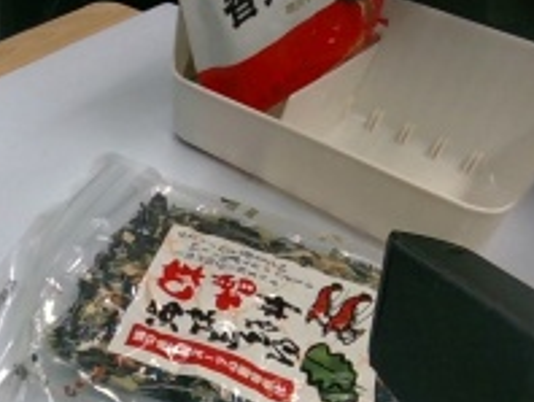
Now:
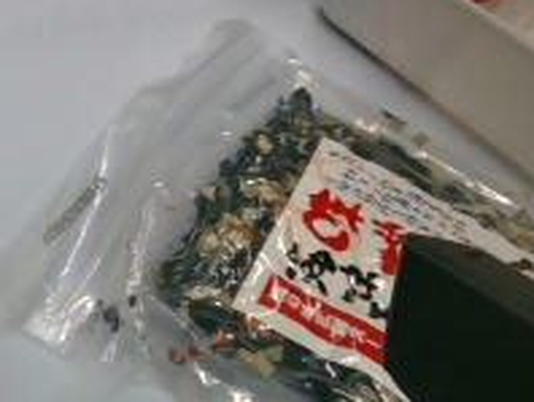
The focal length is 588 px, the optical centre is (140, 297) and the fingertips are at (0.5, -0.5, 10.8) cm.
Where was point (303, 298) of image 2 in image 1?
[158, 336]
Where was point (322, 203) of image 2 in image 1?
[172, 270]
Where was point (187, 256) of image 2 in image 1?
[73, 321]
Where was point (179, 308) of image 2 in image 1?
[70, 359]
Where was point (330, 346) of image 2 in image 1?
[179, 365]
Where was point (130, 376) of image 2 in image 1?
out of view
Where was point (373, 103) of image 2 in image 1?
[214, 194]
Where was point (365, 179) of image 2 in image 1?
[206, 248]
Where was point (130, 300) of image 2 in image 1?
[33, 357]
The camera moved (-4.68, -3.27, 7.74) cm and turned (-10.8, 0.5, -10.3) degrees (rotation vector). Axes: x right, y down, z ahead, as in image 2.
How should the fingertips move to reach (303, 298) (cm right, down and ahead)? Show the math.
Same point in image 1: (158, 336)
Lens distortion: small
With the camera's turn undone = (158, 336) rotated by (10.8, -0.5, 10.3) degrees = (156, 228)
Parallax in x = 156 - 303 = -147 px
Pixels from centre = 156 - 140 = 16 px
Depth = (focal length × move right - pixels from centre × move ahead) / parallax = (588 × (-4.68) - 16 × 7.74) / (-147) = (-2751.84 - 123.84) / (-147) = -2875.68 / (-147) = 19.6 cm
Right of the camera = (x - centre x) × depth / focal length = (303 - 140) × 19.6 / 588 = 5.4 cm
Down from the camera = (y - centre y) × depth / focal length = (298 - 297) × 19.6 / 588 = 0.0 cm
From the fingertips = (right, down, depth) - fingertips = (5.4, 0.0, 19.6) - (0.5, -0.5, 10.8) = (4.9, 0.5, 8.8) cm
Between the fingers? no
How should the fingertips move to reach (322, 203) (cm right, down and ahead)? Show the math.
Same point in image 1: (172, 270)
Lens distortion: small
With the camera's turn undone = (172, 270) rotated by (10.8, -0.5, 10.3) degrees = (182, 163)
Parallax in x = 182 - 322 = -140 px
Pixels from centre = 182 - 140 = 42 px
Depth = (focal length × move right - pixels from centre × move ahead) / parallax = (588 × (-4.68) - 42 × 7.74) / (-140) = (-2751.84 - 325.08) / (-140) = -3076.92 / (-140) = 22.0 cm
Right of the camera = (x - centre x) × depth / focal length = (322 - 140) × 22.0 / 588 = 6.8 cm
Down from the camera = (y - centre y) × depth / focal length = (203 - 297) × 22.0 / 588 = -3.5 cm
From the fingertips = (right, down, depth) - fingertips = (6.8, -3.5, 22.0) - (0.5, -0.5, 10.8) = (6.3, -3.0, 11.2) cm
Between the fingers? no
